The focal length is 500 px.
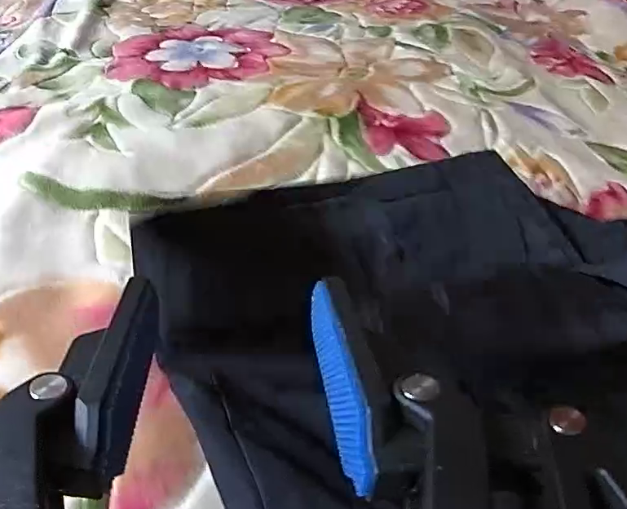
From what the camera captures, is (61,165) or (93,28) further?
(93,28)

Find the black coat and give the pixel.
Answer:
[493,276]

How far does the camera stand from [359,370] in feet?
0.28

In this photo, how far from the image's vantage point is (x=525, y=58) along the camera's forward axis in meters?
0.63

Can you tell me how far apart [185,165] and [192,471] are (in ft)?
0.77

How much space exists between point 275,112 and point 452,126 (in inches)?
6.74

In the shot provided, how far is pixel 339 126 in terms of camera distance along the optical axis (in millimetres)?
440

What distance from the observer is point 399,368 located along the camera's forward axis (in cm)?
8.6

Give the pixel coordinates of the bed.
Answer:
(249, 48)

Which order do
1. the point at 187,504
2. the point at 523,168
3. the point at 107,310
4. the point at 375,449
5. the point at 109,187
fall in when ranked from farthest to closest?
the point at 523,168 > the point at 109,187 > the point at 107,310 > the point at 187,504 > the point at 375,449

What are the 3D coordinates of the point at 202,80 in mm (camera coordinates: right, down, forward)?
(-110, -175, 477)

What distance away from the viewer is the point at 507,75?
567 millimetres

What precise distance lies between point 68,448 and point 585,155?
0.52 meters

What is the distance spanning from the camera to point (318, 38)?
0.59 m

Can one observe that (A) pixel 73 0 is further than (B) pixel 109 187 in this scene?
Yes

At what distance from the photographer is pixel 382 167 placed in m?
0.40

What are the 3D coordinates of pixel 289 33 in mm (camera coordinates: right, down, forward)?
(-25, -279, 595)

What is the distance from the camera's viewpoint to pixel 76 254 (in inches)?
11.48

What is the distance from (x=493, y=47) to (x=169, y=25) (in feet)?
1.47
